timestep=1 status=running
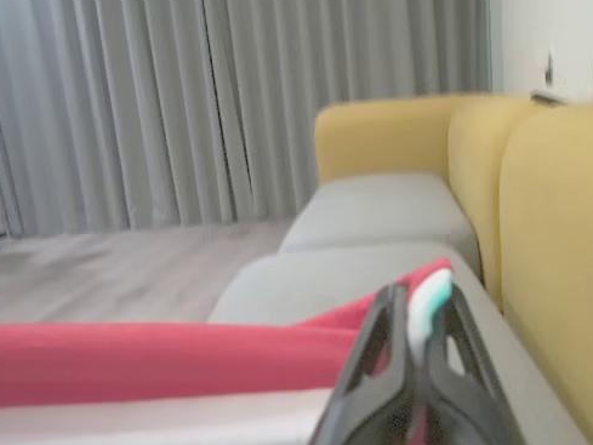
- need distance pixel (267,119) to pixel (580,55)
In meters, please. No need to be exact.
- approx. 2.2 m
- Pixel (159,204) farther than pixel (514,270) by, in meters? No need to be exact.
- approx. 2.5 m
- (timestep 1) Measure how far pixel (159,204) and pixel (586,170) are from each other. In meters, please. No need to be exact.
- approx. 3.2 m
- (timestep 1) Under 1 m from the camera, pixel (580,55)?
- no
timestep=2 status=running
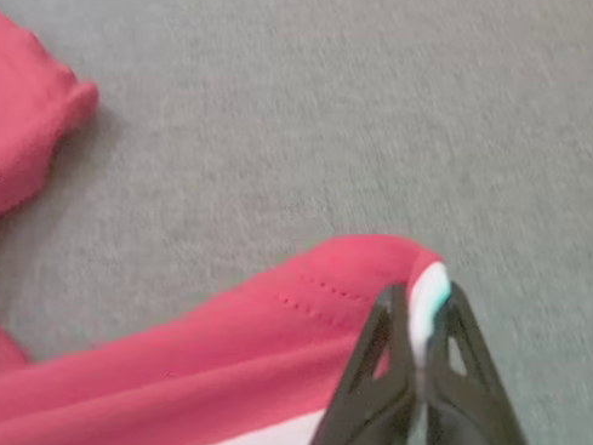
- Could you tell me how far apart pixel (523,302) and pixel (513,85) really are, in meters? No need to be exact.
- approx. 0.1 m
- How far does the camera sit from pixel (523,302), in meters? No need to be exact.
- approx. 0.2 m
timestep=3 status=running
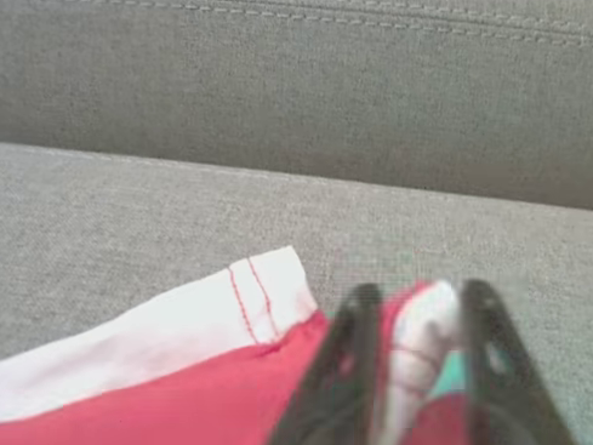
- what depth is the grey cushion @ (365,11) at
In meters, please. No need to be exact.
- approx. 0.3 m
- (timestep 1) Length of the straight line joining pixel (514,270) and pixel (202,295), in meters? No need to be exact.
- approx. 1.4 m
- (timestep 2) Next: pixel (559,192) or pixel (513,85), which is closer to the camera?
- pixel (559,192)
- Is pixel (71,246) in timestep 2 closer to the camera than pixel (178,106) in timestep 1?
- yes
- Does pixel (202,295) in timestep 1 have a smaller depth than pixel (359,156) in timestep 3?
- no
